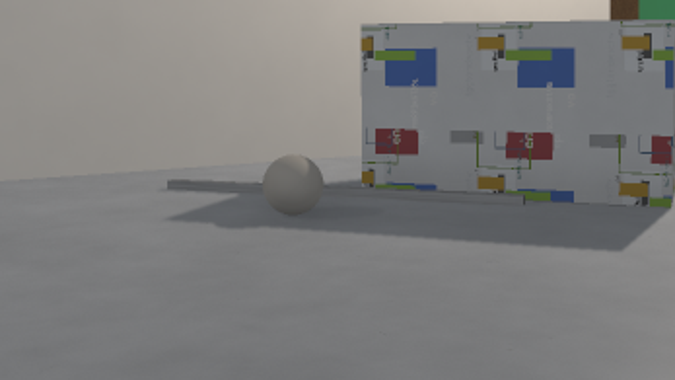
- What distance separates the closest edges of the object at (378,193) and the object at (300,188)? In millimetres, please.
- 50 millimetres
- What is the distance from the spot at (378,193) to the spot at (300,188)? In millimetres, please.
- 88 millimetres
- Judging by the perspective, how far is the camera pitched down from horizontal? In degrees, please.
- 9°
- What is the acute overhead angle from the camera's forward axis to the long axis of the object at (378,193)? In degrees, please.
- 69°
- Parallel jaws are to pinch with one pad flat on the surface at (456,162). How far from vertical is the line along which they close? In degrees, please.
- 90°
